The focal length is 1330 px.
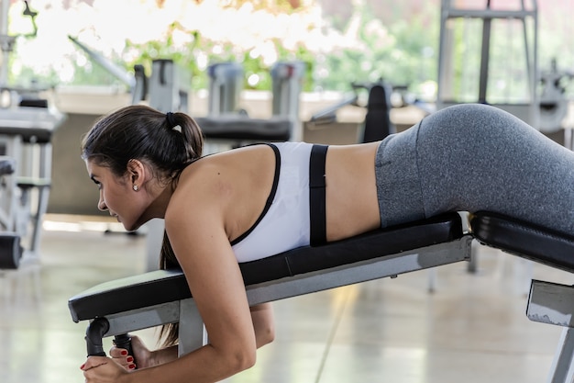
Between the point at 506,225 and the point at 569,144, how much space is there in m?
6.33

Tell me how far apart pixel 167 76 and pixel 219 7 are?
3.10 m

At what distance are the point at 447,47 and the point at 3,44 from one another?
465 cm

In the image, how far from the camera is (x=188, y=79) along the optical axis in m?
6.45

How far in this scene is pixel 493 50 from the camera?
9.01 meters

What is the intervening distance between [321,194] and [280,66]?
16.5 ft

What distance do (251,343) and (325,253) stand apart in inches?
8.2

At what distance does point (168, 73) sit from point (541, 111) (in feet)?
7.41

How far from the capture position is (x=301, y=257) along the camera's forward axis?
2156 millimetres

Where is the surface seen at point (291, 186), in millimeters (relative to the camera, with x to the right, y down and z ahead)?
(7, -8, 2195)

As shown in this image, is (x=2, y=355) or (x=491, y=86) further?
(x=491, y=86)

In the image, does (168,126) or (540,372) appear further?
(540,372)

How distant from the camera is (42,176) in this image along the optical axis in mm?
6337

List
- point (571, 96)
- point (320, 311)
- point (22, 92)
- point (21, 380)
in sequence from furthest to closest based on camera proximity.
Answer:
point (571, 96), point (22, 92), point (320, 311), point (21, 380)

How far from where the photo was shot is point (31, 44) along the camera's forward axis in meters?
8.67

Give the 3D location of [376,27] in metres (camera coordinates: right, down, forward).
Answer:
(0.62, -1.14, 9.21)

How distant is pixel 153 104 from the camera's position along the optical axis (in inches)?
214

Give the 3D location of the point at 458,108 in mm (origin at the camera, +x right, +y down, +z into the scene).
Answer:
(289, -140, 2244)

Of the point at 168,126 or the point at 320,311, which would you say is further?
the point at 320,311

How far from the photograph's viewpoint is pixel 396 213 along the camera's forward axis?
2227mm

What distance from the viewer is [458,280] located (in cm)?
603

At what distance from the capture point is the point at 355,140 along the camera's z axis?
922 centimetres

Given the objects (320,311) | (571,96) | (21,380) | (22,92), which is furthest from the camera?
(571,96)
